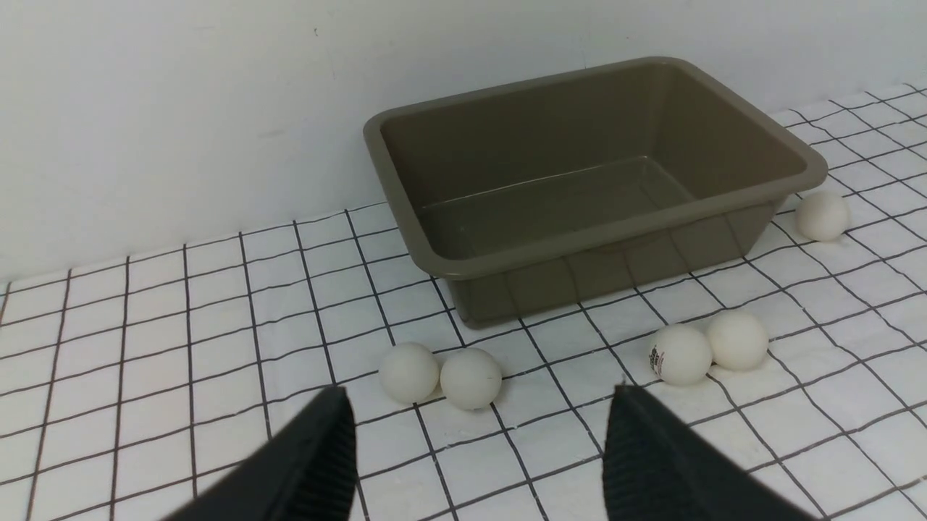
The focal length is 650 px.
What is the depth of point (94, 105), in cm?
49.1
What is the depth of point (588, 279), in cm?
48.1
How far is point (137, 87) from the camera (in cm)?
49.1
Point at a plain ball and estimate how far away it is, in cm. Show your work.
Location: (471, 371)
Opposite edges: (449, 401), (492, 357)
Size in the image = sqrt((492 - 449)^2 + (401 - 357)^2) = 62 px
True size: about 4.0 cm
Depth = focal length * true size / size in the image = 650 * 4.0 / 62 = 41.9 cm
